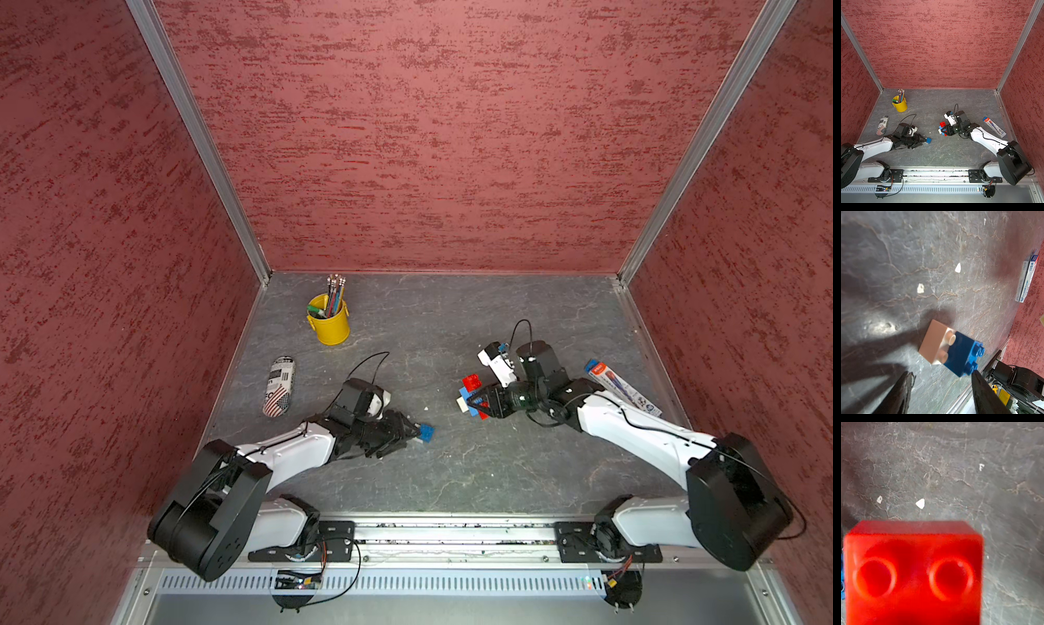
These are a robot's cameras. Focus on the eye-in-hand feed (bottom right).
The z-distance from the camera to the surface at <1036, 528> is 193 millimeters.
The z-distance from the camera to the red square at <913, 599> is 60 millimeters.
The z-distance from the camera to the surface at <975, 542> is 61 millimeters.
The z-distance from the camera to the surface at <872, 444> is 275 millimeters.
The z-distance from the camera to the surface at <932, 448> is 241 millimeters.
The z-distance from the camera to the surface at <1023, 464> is 204 millimeters.
